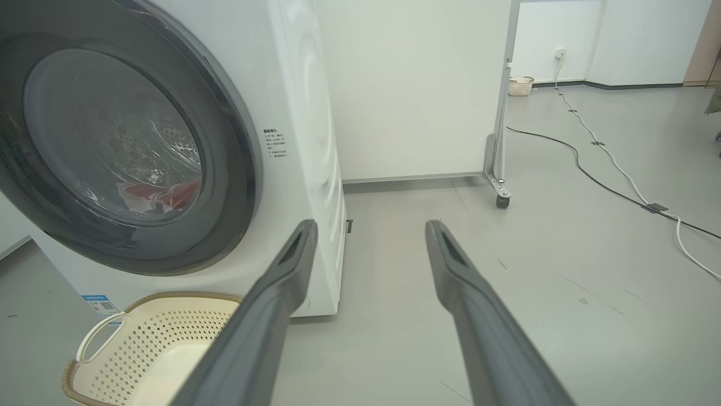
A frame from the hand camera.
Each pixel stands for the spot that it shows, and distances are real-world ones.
**Please estimate how far point (426, 18) lies from point (240, 145).**
approximately 76.6 cm

**Please estimate how far point (306, 316) lies from point (279, 53).**
approximately 52.2 cm

**Please estimate how far point (317, 199) lies from point (567, 49).**
approximately 318.6 cm

**So how far away from us is point (567, 49) in this picture?**
approximately 244.2 cm

**the depth at point (426, 18)?**
approximately 82.0 cm

**how far away is point (421, 141) from the camera in this shot**
approximately 101.3 cm

**What distance separates point (306, 316) from the camera?**
approximately 64.2 cm

